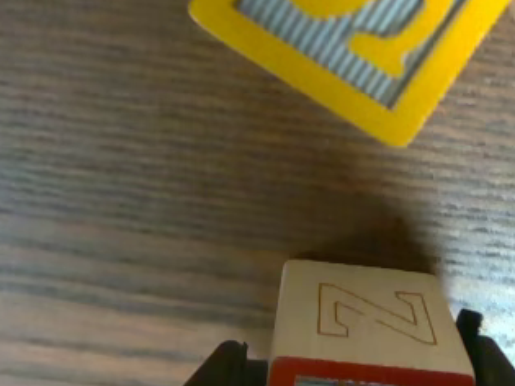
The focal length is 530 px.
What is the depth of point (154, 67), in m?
0.092
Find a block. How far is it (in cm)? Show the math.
Location: (370, 381)
Edges: (270, 365), (472, 385)
Size in the image = √((472 - 270)² + (385 - 365)²) = 203 px
Physical size ≈ 2.8 cm
Distance = focal length × physical size / size in the image = 530 × 2.8 / 203 = 7.3 cm
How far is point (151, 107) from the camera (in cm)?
9.4
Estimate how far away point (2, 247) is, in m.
0.102
